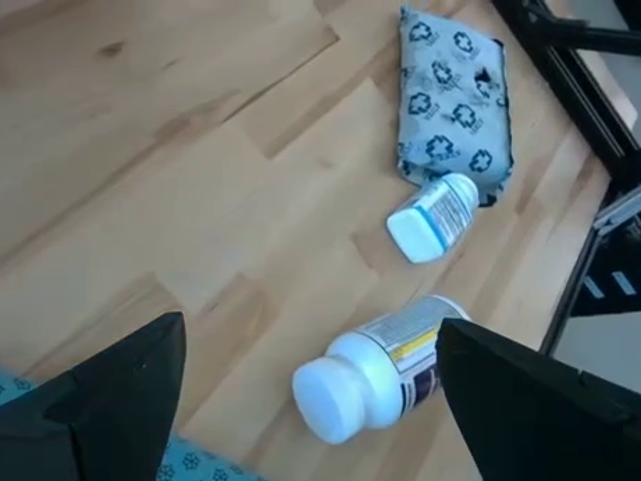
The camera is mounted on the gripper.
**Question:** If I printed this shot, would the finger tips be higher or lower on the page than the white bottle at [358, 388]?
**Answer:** Higher

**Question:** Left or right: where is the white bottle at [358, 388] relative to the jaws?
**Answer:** Right

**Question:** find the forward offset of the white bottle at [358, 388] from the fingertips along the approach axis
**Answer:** 13.9 centimetres

